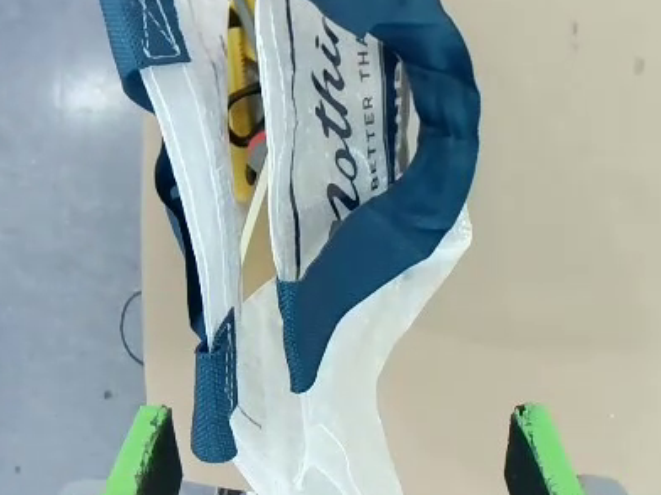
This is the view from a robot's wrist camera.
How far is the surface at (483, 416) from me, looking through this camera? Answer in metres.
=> ~0.498 metres.
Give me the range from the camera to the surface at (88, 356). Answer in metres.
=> ~1.498 metres.
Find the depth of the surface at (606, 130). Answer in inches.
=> ~16.6 inches.
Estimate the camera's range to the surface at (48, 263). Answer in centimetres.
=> ~143.5 centimetres.
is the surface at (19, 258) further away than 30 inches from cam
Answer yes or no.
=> Yes.
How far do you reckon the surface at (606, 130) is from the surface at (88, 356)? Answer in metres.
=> ~1.414 metres.
